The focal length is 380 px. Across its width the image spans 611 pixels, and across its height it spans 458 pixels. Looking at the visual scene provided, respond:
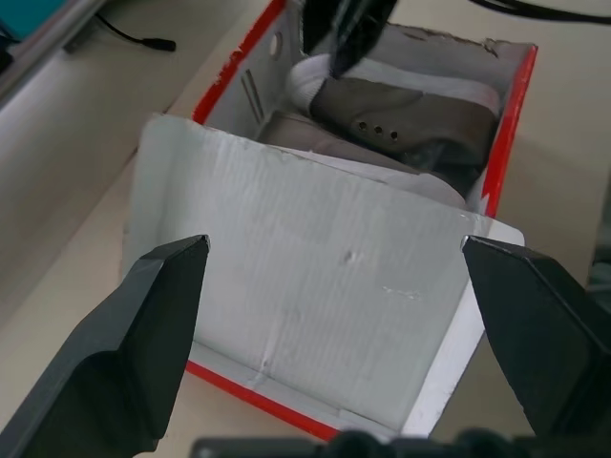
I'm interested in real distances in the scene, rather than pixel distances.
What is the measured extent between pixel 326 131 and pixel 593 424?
0.241 metres

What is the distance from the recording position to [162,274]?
0.075m

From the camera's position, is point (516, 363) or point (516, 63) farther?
point (516, 63)

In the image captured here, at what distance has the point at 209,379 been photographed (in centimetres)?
24.8

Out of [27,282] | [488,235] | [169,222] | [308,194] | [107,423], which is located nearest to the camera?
[107,423]

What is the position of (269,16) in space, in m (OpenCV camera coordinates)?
(-0.029, -0.170, 0.296)

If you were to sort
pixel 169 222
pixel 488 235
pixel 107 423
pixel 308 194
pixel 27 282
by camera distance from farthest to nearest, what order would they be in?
pixel 27 282, pixel 169 222, pixel 308 194, pixel 488 235, pixel 107 423

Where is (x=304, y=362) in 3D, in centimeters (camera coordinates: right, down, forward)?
(-0.1, 8.6, 24.5)

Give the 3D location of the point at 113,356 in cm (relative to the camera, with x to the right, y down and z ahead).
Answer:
(-3.1, 2.0, 6.0)

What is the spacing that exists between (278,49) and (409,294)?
0.781 feet

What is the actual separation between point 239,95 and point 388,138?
12.1 centimetres

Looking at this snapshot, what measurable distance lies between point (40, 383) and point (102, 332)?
0.036 feet

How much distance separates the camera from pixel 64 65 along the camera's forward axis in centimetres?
40.8

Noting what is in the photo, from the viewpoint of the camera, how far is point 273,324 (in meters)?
0.246

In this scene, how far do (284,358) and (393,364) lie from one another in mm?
70

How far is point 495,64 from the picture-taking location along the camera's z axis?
27.5 cm

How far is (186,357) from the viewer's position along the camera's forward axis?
0.087 metres

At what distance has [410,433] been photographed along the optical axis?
22.1 centimetres

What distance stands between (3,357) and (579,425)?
362 millimetres

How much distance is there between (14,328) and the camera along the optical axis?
0.293m

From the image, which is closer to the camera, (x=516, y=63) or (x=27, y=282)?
(x=516, y=63)

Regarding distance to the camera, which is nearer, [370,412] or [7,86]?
[370,412]

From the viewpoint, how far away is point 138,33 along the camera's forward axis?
0.419 metres
